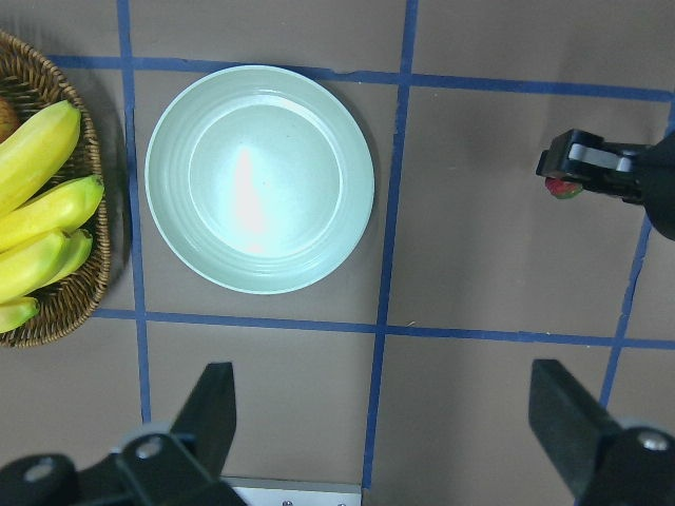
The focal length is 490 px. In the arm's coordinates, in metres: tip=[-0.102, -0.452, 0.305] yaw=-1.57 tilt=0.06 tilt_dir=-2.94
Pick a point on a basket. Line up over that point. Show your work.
Basket: pixel (34, 84)
Spot straight below the gripper: (362, 209)
Gap right in the image ~ -0.276 m
Gap up in the image ~ 0.110 m
Image right, in the arm's axes = (cos(yaw), sin(yaw)) = (cos(-1.57), sin(-1.57)) = (0.001, -1.000)
Image up, in the arm's axes = (-sin(yaw), cos(yaw)) = (1.000, 0.001)
Move = gap right * image right + gap up * image up = -0.276 * (0.001, -1.000) + 0.110 * (1.000, 0.001) = (0.110, 0.276) m
New position = tip + move = (-0.102, -0.452) + (0.110, 0.276) = (0.008, -0.176) m
Length of the move = sqrt(0.110**2 + 0.276**2) = 0.297 m
Lined up to begin with (within 0.02 m)? 0.297 >= 0.02, so no
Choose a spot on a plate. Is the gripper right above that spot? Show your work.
Plate: pixel (261, 183)
Spot straight below the gripper: (362, 209)
Gap right in the image ~ -0.090 m
Gap up in the image ~ 0.022 m
Image right, in the arm's axes = (cos(yaw), sin(yaw)) = (cos(-1.57), sin(-1.57)) = (0.001, -1.000)
Image up, in the arm's axes = (-sin(yaw), cos(yaw)) = (1.000, 0.001)
Move = gap right * image right + gap up * image up = -0.090 * (0.001, -1.000) + 0.022 * (1.000, 0.001) = (0.022, 0.090) m
New position = tip + move = (-0.102, -0.452) + (0.022, 0.090) = (-0.080, -0.362) m
Length of the move = sqrt(0.022**2 + 0.090**2) = 0.093 m
Lined up (within 0.02 m)? 0.093 >= 0.02, so no
